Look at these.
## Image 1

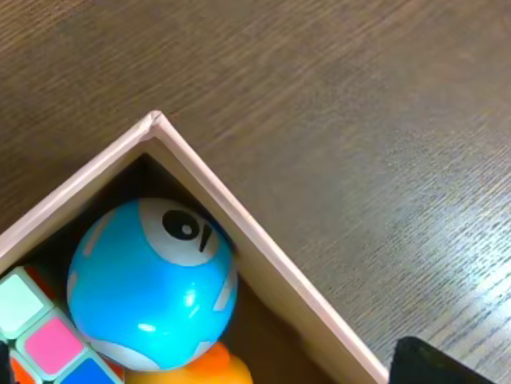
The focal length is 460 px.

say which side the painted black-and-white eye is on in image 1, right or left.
Left

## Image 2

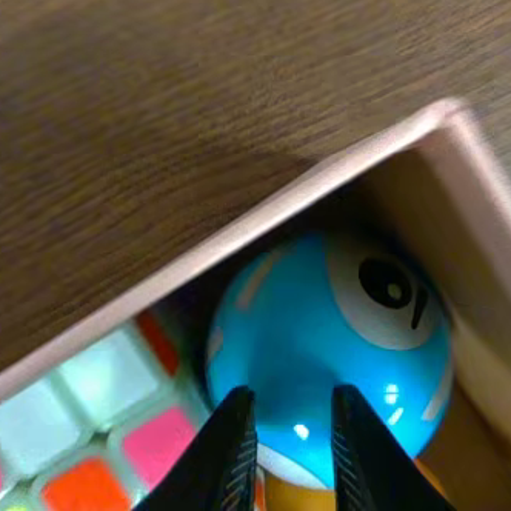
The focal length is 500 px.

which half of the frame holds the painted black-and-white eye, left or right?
Right

